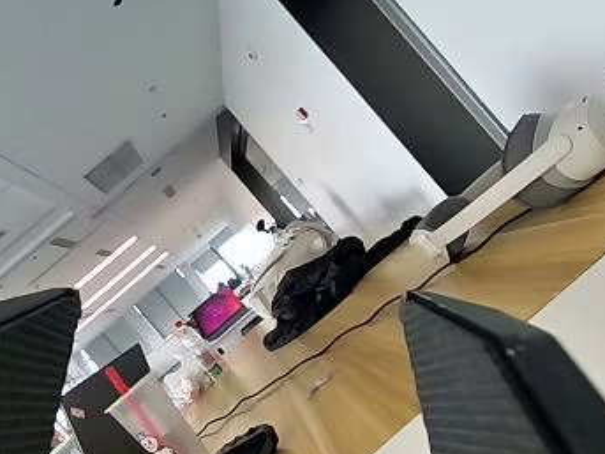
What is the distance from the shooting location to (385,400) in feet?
1.783

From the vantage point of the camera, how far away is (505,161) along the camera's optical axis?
0.706 metres

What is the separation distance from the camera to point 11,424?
0.231 ft

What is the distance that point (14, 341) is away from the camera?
0.236 feet

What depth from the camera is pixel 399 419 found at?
48.4 centimetres

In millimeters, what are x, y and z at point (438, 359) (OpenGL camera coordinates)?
(22, -22, -88)

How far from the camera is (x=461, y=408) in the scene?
0.079m

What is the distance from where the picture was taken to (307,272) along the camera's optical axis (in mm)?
1411

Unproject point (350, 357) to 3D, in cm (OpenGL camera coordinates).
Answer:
(6.8, -19.0, -76.7)

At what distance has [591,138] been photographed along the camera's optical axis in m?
0.653

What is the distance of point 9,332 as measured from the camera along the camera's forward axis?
7.1 centimetres

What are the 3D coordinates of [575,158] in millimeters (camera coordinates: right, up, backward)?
(314, 77, -663)

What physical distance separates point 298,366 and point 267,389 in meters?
0.082
